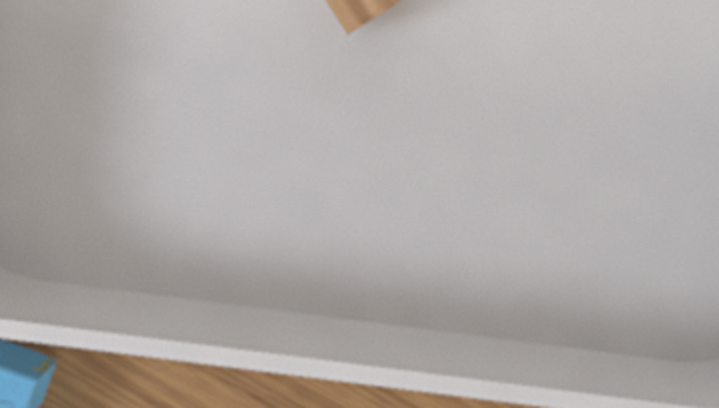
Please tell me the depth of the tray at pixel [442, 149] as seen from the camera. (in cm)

approximately 41.1 centimeters

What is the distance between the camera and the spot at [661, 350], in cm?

approximately 41.8 centimeters

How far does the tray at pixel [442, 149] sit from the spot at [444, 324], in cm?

approximately 5.7 centimeters

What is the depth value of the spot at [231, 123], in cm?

approximately 41.4 centimeters

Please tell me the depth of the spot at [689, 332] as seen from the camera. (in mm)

approximately 416 millimeters

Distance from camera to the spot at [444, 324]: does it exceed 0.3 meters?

yes

